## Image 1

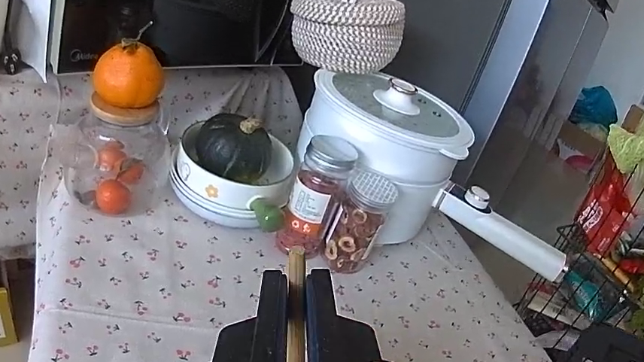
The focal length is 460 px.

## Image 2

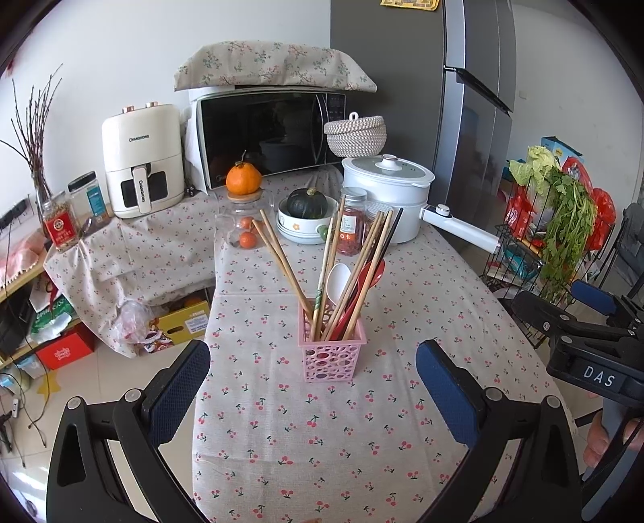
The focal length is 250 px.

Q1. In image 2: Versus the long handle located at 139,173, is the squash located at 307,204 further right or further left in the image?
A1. right

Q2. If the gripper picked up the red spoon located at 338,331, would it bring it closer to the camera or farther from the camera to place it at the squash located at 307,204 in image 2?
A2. farther

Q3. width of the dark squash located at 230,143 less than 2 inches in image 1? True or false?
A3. false

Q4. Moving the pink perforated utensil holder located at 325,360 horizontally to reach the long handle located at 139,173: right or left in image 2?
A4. left

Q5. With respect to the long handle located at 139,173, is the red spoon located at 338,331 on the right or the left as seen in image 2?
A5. right

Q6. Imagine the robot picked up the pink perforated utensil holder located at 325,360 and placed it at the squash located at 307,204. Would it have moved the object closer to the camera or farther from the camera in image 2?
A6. farther

